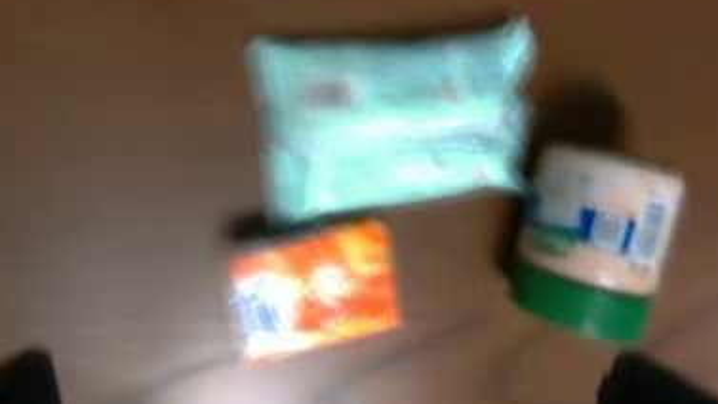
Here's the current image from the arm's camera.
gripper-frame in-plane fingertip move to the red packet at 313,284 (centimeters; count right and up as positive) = -0.5, -10.1
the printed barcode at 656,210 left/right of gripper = right
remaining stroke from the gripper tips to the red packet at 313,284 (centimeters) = 15.8
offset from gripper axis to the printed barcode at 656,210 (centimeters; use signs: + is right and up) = 15.0, -6.9
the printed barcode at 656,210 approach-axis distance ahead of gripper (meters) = 0.170
